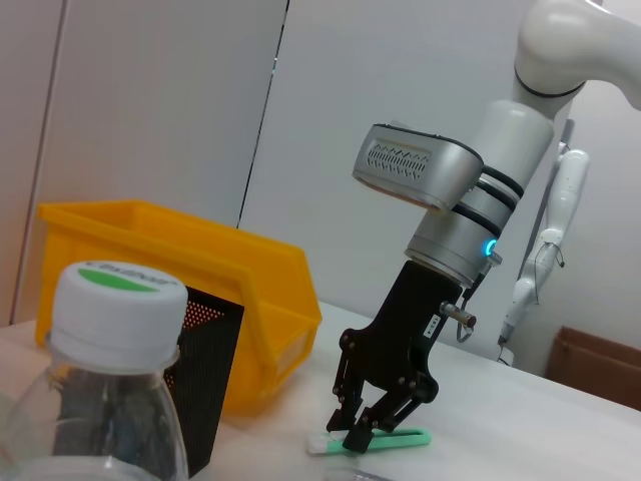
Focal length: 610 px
Comparing point (x=600, y=198) with the bottle cap at (x=120, y=301), the object at greater depth is point (x=600, y=198).
The trash can at (x=171, y=260) sits 45.6 cm from the camera.
Weighing the art knife at (x=395, y=438) against the pen holder at (x=206, y=371) for camera distance, the nearer is the pen holder.
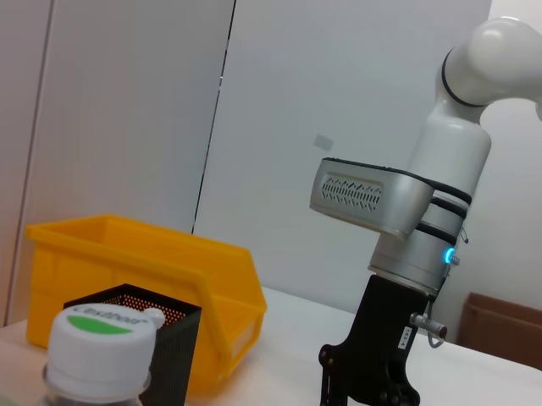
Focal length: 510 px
Comparing the bottle at (x=101, y=354) with point (x=206, y=110), the object at greater depth is point (x=206, y=110).
Point (x=200, y=228) sits 93.4 cm from the camera.
Weighing point (x=418, y=127) against point (x=534, y=265) for camera distance, the nearer is point (x=418, y=127).
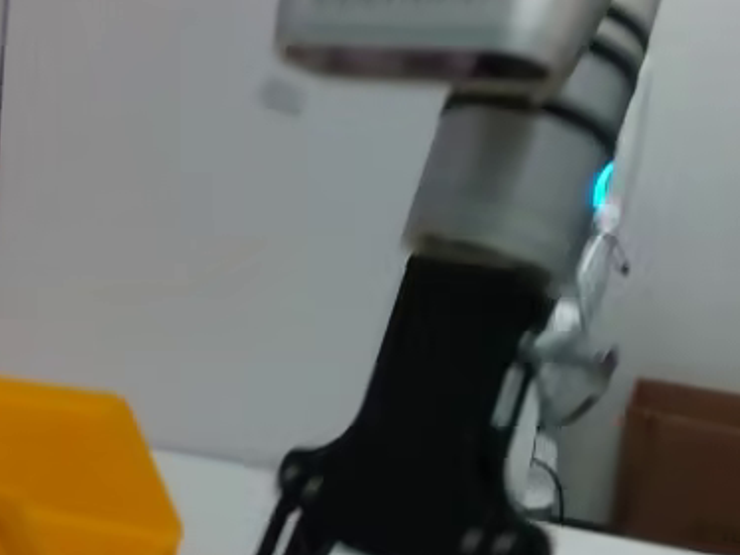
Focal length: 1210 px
Comparing point (x=614, y=526) with point (x=451, y=456), the object at greater depth is point (x=614, y=526).
Point (x=433, y=399) sits 40.7 cm from the camera.
Weighing point (x=691, y=474) against point (x=131, y=173) for camera distance, the nearer is point (x=131, y=173).
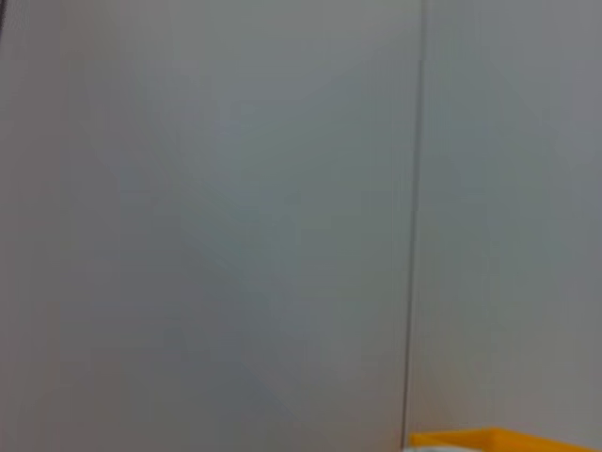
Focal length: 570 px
The trash can at (x=489, y=439) sits 58.8 cm from the camera.
